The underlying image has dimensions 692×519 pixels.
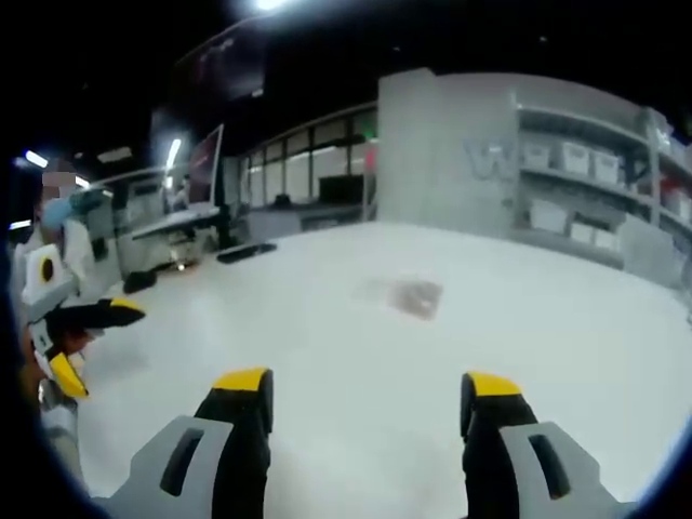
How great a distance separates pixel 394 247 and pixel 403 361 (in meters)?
0.467

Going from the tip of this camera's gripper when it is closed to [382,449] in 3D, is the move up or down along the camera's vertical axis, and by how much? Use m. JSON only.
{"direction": "down", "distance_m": 0.066}

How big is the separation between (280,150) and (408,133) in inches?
120.43

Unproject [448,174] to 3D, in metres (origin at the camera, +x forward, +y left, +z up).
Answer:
(2.440, -1.037, 1.128)

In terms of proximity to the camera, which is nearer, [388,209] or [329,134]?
[388,209]

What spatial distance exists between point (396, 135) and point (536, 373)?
2.966m

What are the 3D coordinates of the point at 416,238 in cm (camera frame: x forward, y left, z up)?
(78.6, -19.5, 10.7)

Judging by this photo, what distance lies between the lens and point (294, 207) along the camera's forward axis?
7.869 ft

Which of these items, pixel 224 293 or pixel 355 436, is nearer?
pixel 355 436

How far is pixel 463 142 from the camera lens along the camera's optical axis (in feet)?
7.319

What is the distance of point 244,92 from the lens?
1.297 ft

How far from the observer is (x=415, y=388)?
0.570 feet

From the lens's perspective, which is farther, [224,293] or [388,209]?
[388,209]

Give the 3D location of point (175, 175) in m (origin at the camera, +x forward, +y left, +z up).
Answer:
(3.074, 3.599, 1.811)

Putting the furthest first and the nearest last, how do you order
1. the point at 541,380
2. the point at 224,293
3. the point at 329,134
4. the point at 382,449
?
the point at 329,134, the point at 224,293, the point at 541,380, the point at 382,449

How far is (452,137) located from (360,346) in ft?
9.320

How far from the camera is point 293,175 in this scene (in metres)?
4.277

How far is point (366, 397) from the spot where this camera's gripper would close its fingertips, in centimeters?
6.3

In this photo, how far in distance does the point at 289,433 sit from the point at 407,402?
94 millimetres

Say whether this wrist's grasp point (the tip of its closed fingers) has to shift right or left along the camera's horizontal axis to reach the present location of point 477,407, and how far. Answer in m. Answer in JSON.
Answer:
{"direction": "right", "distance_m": 0.035}

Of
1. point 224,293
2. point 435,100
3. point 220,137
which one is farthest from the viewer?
point 435,100

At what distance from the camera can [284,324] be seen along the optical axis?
0.875ft

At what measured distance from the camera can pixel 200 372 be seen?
0.553 ft

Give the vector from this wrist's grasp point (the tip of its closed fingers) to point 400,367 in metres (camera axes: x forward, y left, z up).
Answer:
(0.073, -0.026, -0.038)

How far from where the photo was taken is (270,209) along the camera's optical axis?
2356mm

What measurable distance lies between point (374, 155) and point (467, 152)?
1180 millimetres

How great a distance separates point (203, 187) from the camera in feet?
1.701
